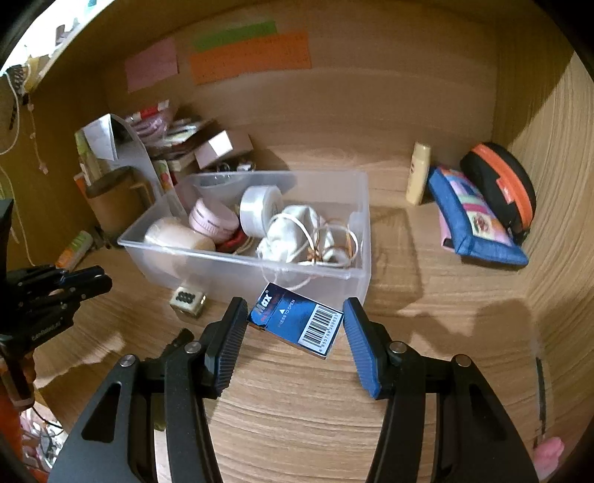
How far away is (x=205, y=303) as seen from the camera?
0.23 metres

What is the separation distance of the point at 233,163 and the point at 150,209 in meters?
0.16

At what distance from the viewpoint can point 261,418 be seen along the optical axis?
0.14 m

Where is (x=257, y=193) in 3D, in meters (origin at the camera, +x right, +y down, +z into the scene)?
(-0.041, -0.062, 0.255)

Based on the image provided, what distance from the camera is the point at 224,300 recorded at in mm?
222

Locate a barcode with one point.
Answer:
(320,328)

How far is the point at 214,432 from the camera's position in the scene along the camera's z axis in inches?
5.01

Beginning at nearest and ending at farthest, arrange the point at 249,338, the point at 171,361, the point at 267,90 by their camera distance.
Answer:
the point at 171,361
the point at 249,338
the point at 267,90

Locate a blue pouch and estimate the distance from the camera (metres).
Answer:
(472,219), 0.201 metres

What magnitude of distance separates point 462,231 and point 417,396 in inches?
8.61

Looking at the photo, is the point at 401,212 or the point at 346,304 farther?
the point at 401,212

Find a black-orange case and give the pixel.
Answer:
(501, 185)

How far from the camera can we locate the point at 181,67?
281 mm

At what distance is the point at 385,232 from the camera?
0.29 metres

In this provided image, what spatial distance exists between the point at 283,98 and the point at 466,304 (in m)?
0.38

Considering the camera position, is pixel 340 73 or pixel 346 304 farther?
pixel 340 73

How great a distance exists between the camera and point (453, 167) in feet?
1.01

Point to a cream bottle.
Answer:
(417, 178)

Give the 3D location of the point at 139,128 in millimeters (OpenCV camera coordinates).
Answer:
(-257, -198, 281)

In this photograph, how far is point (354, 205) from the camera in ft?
0.93

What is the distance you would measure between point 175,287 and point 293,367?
160 mm
